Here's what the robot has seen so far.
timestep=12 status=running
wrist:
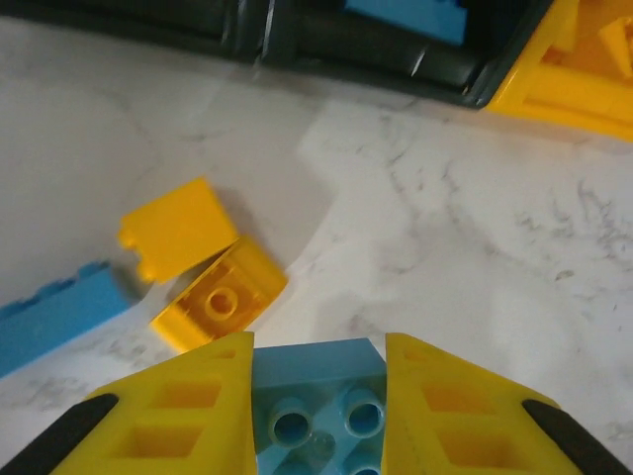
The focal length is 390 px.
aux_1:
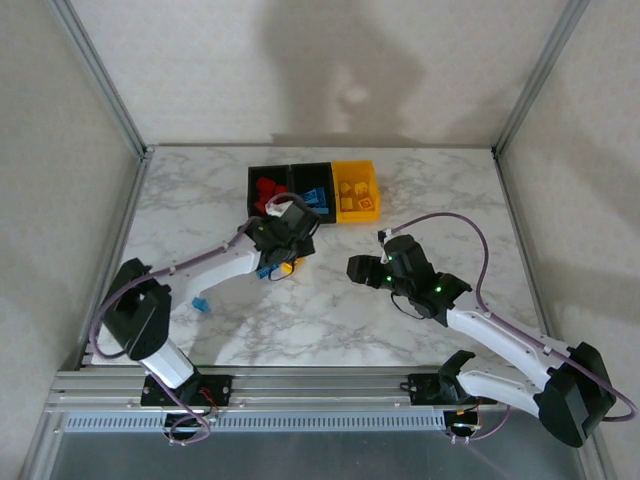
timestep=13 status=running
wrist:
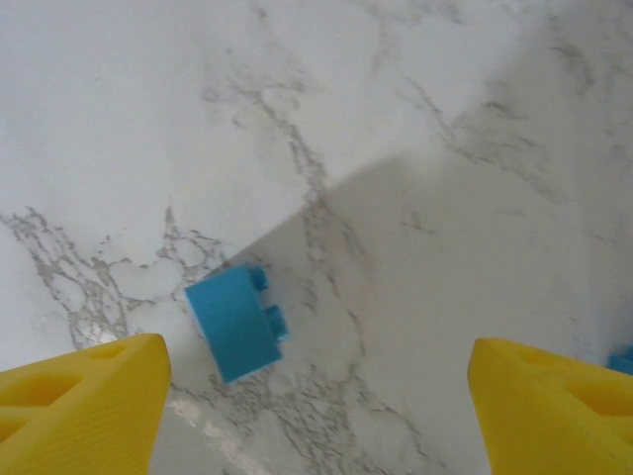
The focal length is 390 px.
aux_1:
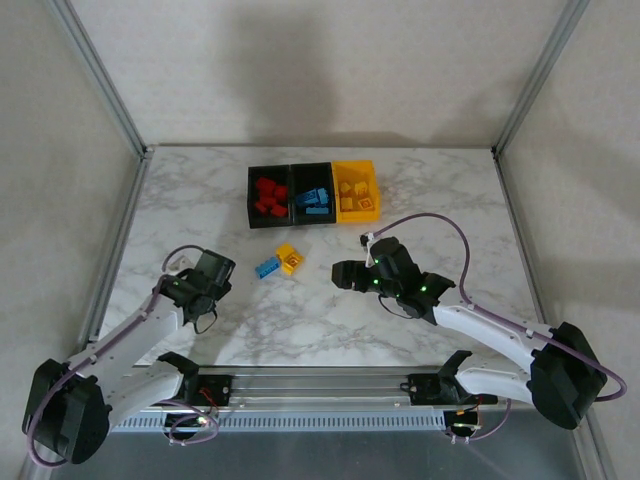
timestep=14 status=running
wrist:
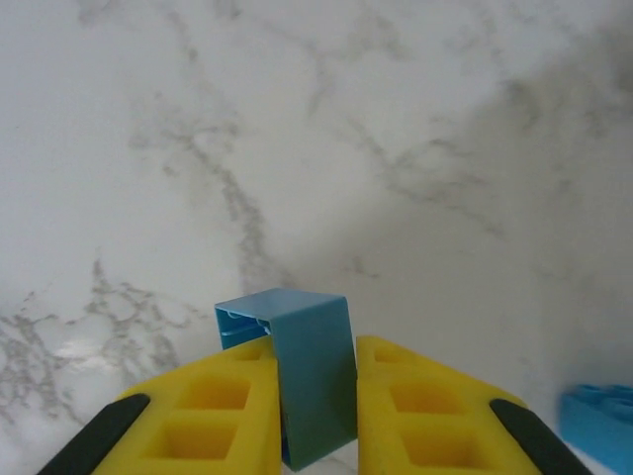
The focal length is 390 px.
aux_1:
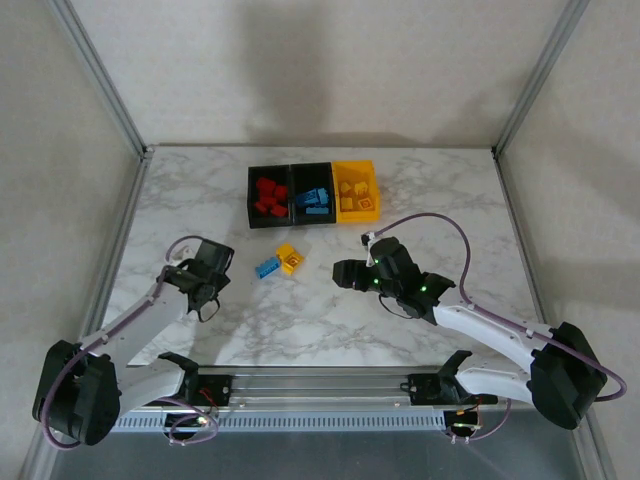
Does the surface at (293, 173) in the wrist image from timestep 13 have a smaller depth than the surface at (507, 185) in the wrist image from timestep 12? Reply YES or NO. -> YES.
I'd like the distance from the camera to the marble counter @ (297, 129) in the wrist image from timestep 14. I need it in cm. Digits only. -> 15.1
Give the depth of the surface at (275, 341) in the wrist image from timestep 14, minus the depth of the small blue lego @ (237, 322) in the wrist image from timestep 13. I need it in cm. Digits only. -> -4.3
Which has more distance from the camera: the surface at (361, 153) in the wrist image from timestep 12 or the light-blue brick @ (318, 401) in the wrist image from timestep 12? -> surface at (361, 153) in the wrist image from timestep 12
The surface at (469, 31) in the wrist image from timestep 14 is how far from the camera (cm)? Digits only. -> 16.2
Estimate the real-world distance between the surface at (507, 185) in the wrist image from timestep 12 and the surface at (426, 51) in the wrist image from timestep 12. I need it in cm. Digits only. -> 10.6
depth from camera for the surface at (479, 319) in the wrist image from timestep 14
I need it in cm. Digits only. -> 16.1
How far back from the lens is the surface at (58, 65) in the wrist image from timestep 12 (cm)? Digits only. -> 18.0
